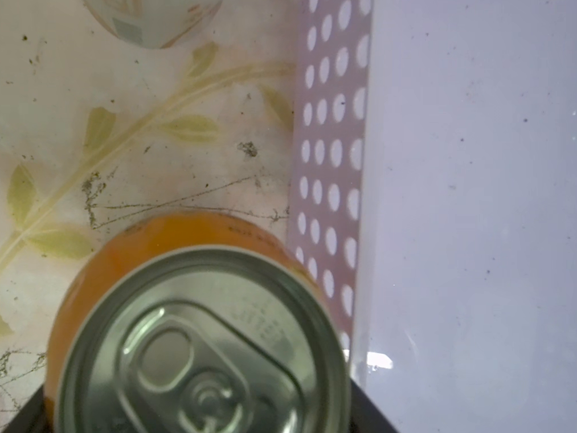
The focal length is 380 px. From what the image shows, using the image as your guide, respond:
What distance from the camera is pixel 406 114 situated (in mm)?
208

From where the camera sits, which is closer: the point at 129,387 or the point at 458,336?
the point at 129,387

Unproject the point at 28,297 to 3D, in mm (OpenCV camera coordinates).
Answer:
(-121, 36, 160)

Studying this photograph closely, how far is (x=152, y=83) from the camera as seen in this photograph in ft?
0.539

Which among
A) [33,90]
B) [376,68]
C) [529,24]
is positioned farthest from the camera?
[529,24]

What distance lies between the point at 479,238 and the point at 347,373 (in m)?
0.175

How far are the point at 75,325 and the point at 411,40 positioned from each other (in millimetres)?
196

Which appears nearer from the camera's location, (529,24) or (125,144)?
(125,144)

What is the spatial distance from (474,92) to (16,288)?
0.795 ft

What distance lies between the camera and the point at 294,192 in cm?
18.5

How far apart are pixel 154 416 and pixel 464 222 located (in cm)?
19.7

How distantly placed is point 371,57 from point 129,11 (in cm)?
7.2

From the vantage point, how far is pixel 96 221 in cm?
16.5

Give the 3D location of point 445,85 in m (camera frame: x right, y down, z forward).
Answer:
(0.075, -0.063, 0.213)

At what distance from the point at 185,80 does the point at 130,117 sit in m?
0.030

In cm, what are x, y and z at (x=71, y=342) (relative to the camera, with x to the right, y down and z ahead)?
(-3.9, 2.2, 6.4)

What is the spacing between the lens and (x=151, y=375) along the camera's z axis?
2.70 inches

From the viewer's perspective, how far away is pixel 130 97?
16.2 centimetres

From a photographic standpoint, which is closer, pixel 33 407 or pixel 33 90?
pixel 33 407

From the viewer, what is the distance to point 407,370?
23.1 cm

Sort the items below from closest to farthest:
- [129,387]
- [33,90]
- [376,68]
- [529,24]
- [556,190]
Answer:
[129,387], [376,68], [33,90], [529,24], [556,190]

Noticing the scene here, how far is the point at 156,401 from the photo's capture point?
0.069 metres

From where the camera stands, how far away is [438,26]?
206 mm
